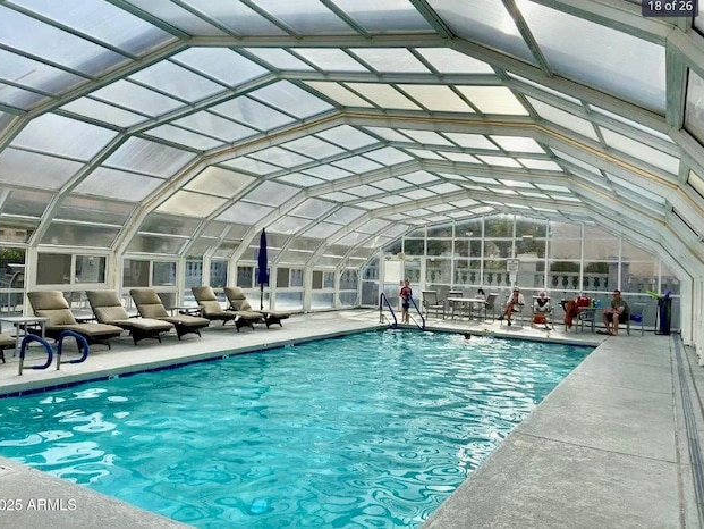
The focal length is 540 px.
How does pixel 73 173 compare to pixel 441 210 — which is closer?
pixel 73 173

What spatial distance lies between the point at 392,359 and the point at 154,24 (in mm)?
7860

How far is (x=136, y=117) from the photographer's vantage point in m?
9.96

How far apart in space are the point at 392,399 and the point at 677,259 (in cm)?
889

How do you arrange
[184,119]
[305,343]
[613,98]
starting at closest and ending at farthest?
[613,98] < [184,119] < [305,343]

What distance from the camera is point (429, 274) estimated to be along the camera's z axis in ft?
74.7

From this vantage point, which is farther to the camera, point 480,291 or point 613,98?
point 480,291

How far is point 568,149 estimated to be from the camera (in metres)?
8.79

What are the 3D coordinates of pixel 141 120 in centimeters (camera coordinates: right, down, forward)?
(-397, -270, 1014)

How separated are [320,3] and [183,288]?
1046 cm

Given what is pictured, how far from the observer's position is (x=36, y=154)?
9.83 meters

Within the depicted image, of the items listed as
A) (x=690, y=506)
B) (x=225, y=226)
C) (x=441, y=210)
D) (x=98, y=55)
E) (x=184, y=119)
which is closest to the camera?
(x=690, y=506)

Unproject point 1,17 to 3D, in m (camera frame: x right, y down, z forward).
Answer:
(-4.14, -2.91, 6.35)

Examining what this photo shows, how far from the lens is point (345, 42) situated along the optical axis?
6933mm

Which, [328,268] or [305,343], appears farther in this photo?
[328,268]

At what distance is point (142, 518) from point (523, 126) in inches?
319

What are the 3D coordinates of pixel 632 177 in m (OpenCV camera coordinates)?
(4.09, -1.27, 7.88)

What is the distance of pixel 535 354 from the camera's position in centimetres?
1312

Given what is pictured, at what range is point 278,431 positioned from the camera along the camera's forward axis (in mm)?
6212

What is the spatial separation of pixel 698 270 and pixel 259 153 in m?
9.33

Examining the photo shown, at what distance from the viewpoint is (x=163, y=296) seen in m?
14.6

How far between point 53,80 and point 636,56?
25.7 feet

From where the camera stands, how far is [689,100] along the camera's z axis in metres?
3.98
